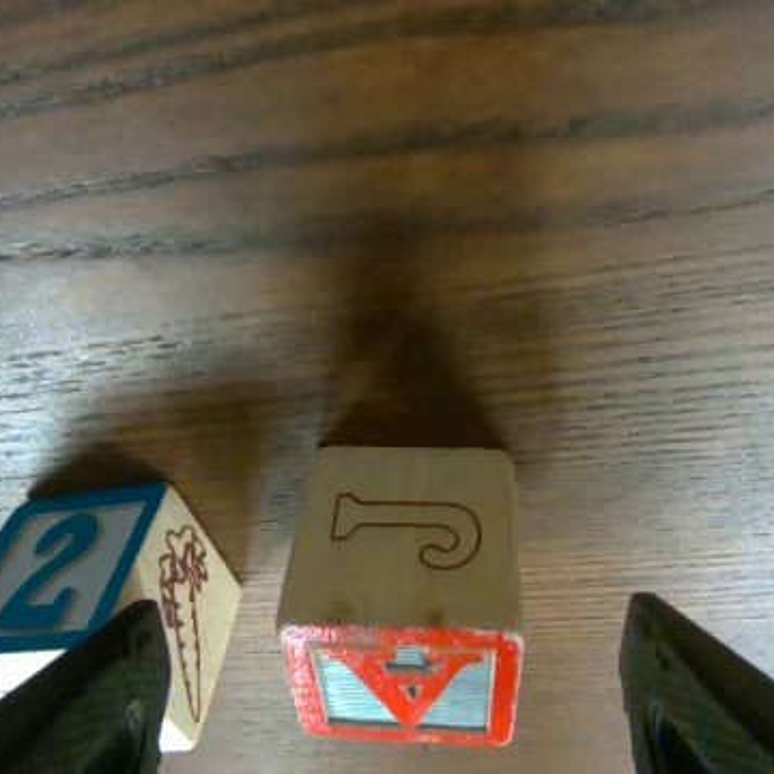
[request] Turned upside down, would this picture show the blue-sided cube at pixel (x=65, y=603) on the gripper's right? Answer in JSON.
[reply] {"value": "yes"}
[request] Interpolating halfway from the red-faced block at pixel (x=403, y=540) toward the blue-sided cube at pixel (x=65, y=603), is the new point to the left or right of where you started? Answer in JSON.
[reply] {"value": "left"}
